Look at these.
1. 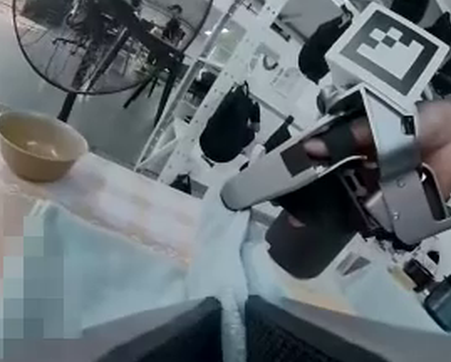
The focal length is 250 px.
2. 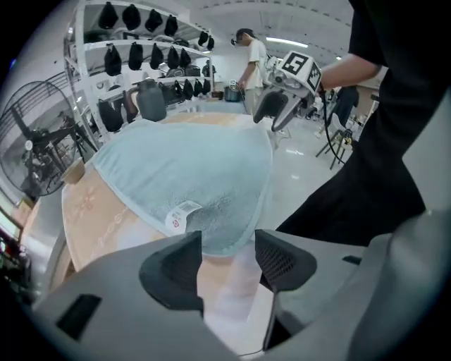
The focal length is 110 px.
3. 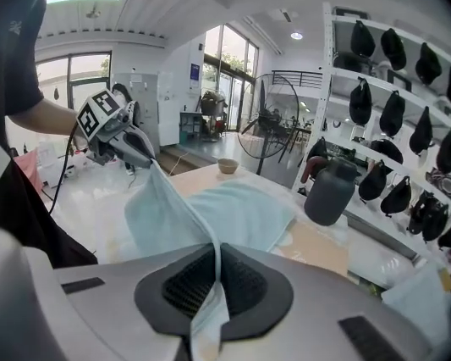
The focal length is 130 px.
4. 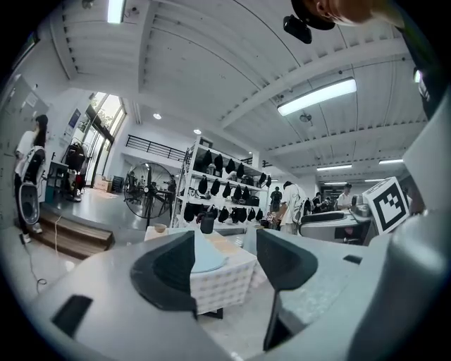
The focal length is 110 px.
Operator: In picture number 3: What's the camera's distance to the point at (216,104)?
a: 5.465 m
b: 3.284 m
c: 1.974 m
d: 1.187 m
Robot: b
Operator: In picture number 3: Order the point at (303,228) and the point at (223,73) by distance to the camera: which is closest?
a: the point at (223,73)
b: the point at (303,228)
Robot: b
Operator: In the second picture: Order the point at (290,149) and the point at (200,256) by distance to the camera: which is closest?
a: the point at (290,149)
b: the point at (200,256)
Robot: b
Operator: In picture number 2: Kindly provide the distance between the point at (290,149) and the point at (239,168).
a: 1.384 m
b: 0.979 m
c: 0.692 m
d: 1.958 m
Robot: d
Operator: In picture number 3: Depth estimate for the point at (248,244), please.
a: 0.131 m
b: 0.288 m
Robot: b
